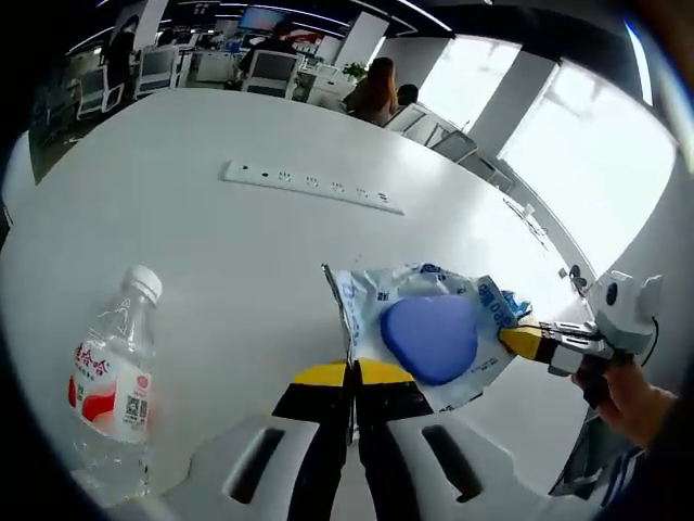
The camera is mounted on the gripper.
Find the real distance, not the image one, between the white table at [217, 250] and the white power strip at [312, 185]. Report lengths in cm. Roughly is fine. The distance is about 18 cm.
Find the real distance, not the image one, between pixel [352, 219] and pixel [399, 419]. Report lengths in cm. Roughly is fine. The distance is about 27 cm.
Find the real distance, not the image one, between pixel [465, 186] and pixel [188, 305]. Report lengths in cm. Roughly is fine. The distance is about 89 cm.
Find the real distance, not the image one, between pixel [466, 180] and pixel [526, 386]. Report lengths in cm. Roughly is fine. The distance is about 84 cm.
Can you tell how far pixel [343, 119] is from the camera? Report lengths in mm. I'd say 683 mm.
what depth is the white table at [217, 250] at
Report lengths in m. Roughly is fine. Approximately 0.19 m.
